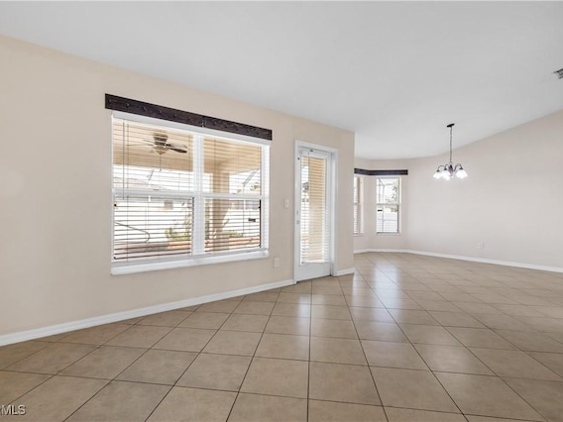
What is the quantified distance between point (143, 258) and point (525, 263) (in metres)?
6.97

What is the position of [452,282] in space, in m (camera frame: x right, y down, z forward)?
(2.72, 1.15, 4.40)

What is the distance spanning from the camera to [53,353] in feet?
6.73

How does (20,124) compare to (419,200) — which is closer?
(20,124)

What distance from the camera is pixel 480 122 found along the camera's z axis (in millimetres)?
5118

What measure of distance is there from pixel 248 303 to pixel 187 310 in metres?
0.69

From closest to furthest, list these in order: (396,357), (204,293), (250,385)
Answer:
(250,385), (396,357), (204,293)

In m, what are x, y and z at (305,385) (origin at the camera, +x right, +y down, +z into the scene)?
(0.15, 1.11, 1.72)

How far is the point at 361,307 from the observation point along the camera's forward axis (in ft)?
10.5

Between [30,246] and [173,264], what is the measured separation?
125 centimetres

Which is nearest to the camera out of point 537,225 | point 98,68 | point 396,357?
point 396,357

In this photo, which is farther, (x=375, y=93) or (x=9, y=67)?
(x=375, y=93)

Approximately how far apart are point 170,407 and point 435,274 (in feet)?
15.8

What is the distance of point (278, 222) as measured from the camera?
392 centimetres

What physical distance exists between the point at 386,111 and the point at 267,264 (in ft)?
9.60

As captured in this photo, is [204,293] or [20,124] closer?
[20,124]

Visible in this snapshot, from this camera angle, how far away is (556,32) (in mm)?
2735

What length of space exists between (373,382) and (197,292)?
2.14m

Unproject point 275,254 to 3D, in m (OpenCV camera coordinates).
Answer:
(-0.10, 0.62, 3.91)

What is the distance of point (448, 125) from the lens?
200 inches

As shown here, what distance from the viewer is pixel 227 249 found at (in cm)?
351

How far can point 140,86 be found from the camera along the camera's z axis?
9.17 feet

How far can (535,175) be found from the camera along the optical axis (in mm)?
5439
